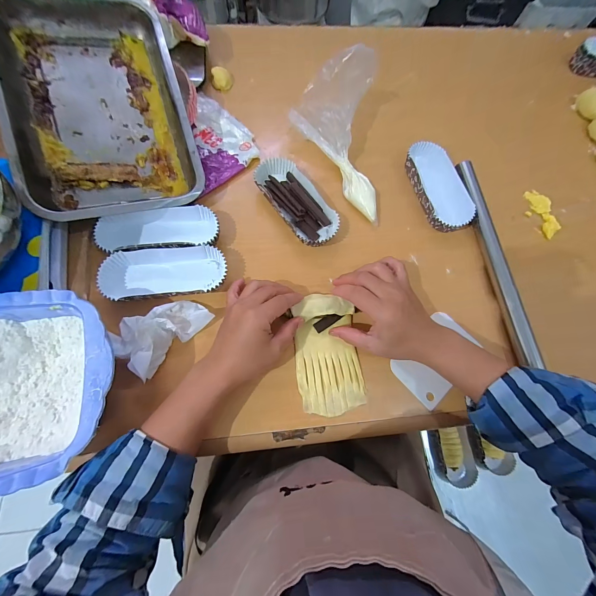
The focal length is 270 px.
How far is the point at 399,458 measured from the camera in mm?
416

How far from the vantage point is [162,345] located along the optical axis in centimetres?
31.8

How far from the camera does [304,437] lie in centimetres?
31.2

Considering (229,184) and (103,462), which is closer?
(103,462)

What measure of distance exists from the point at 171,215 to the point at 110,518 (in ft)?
1.067

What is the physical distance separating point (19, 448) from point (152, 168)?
35.3 centimetres

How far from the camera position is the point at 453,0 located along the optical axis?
1218mm

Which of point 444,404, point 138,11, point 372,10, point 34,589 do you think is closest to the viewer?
point 34,589

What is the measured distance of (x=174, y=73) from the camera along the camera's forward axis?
14.92 inches

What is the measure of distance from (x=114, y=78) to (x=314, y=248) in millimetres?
372

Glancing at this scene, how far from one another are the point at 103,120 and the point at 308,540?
1.702 feet

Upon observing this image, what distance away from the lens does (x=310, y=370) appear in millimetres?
330

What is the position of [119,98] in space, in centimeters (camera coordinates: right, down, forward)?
(-25.2, -28.1, 38.4)

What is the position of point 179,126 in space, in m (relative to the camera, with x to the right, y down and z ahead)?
(-0.164, -0.238, 0.377)

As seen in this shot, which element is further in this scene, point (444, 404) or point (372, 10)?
point (372, 10)

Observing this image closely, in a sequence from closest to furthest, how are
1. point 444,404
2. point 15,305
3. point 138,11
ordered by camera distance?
1. point 15,305
2. point 444,404
3. point 138,11

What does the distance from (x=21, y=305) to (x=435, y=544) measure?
40.8 centimetres

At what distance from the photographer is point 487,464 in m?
0.534

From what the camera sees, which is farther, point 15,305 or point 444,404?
point 444,404

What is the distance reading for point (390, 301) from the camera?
28.3 cm

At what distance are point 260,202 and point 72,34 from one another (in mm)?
342

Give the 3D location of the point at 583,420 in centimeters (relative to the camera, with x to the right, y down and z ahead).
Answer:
(24.1, 10.3, 23.0)

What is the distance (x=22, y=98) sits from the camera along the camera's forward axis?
0.342 metres
